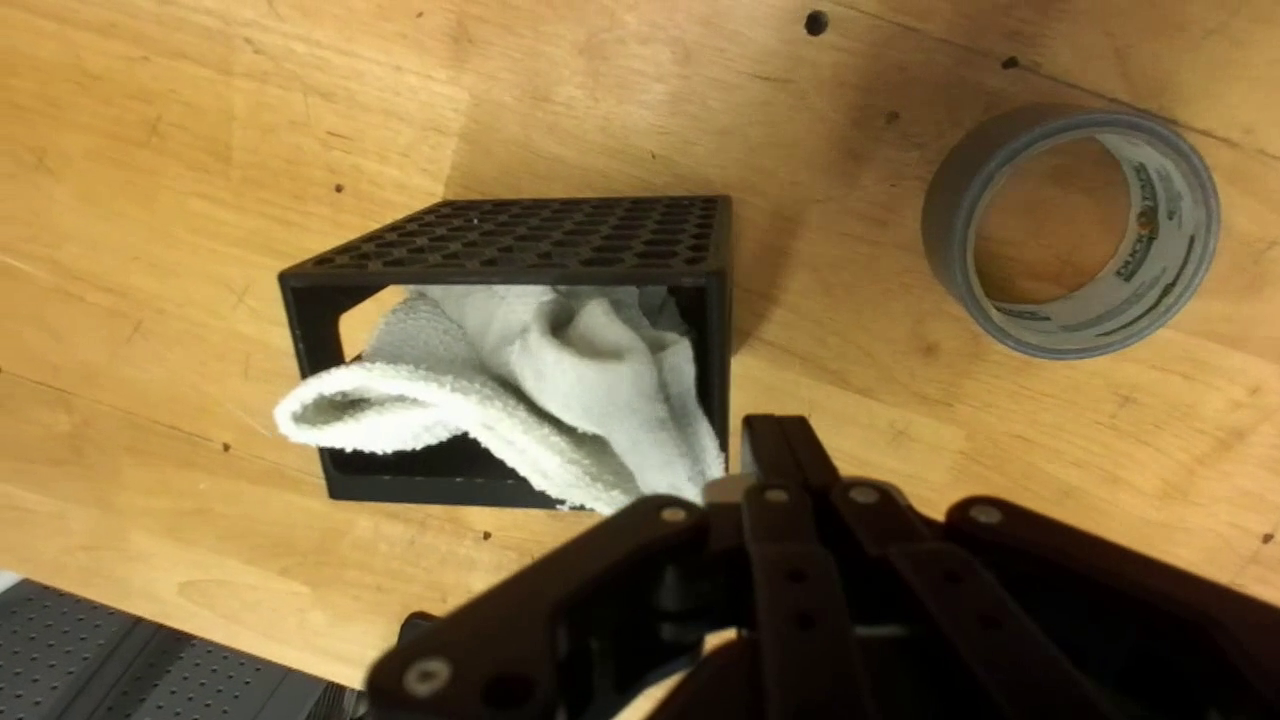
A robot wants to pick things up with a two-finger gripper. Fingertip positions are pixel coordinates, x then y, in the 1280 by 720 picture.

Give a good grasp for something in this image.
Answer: [[1090, 173], [1150, 93]]

